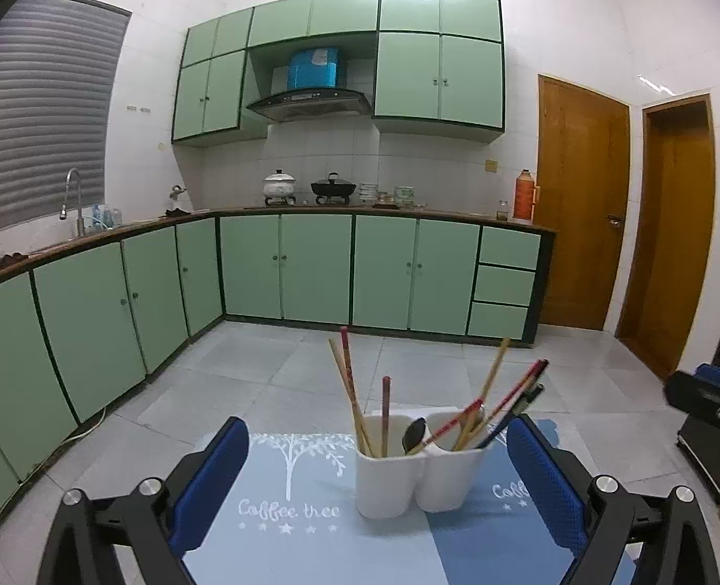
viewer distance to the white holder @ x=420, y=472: 0.30 meters.
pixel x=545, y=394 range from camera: 1.39 meters.
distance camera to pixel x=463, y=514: 0.32 meters.
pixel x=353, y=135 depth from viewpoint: 2.20 meters.
